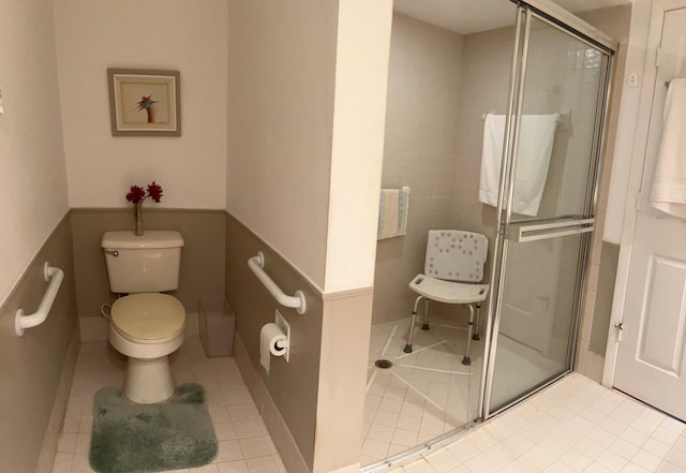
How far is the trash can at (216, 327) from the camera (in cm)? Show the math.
Endpoints: (216, 296), (216, 357)
True size ≈ 35.0 cm
Size in pixels = 357 − 296 = 61 px
Focal length ≈ 460 px
Depth = focal length × true size ÷ size in pixels = 460 × 35.0 ÷ 61 = 263.9 cm
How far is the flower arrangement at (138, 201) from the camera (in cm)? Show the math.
Endpoints: (161, 185), (134, 234)
True size ≈ 30.5 cm
Size in pixels = √((161 − 134)² + (234 − 185)²) = 56 px
Depth = focal length × true size ÷ size in pixels = 460 × 30.5 ÷ 56 = 250.5 cm
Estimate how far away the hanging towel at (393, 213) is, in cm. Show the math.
Endpoints: (395, 188), (391, 238)
True size ≈ 31.7 cm
Size in pixels = √((395 − 391)² + (238 − 188)²) = 50 px
Depth = focal length × true size ÷ size in pixels = 460 × 31.7 ÷ 50 = 291.6 cm
